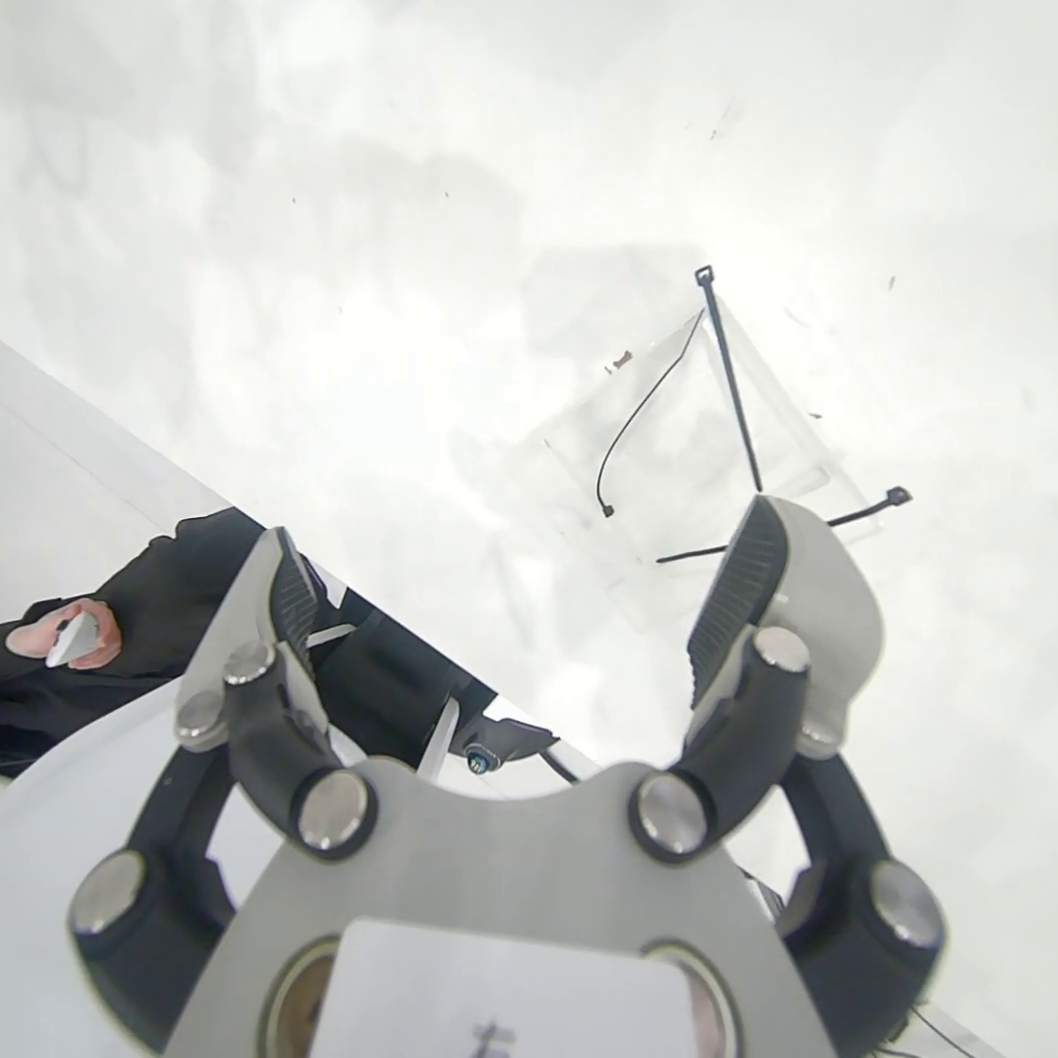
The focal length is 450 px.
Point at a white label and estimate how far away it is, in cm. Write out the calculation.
Position in the image: (407, 990)
Endpoints: (329, 988), (688, 988)
Size in the image = 688 - 329 = 359 px
Real size ≈ 3.5 cm
Depth = focal length · real size / size in the image = 450 · 3.5 / 359 = 4.4 cm
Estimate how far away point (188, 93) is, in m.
0.204
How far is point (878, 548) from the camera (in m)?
0.177
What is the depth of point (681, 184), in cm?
15.6
